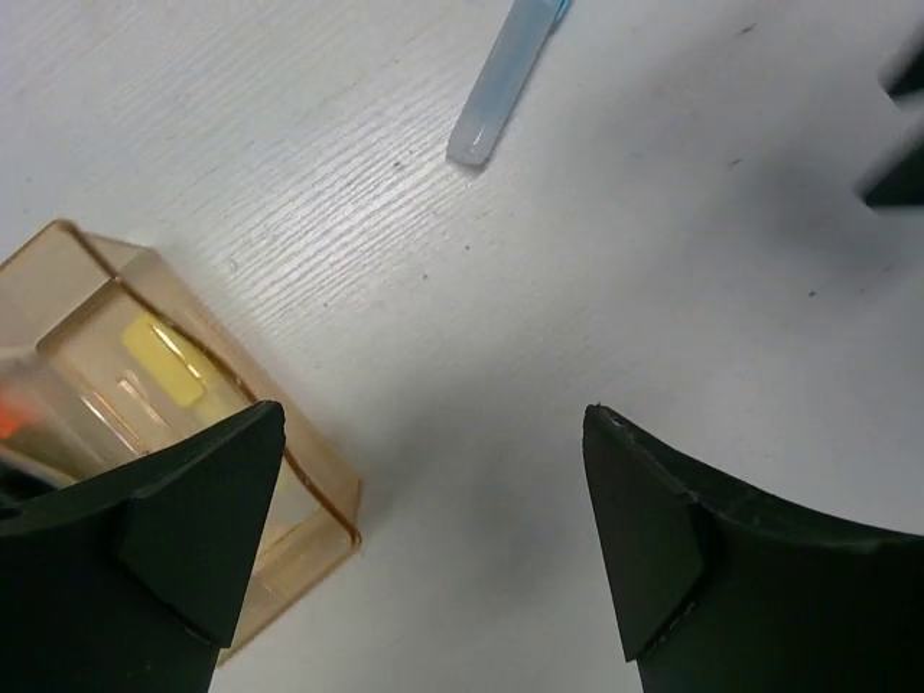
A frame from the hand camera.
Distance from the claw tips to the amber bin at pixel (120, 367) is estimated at 7.4 inches.
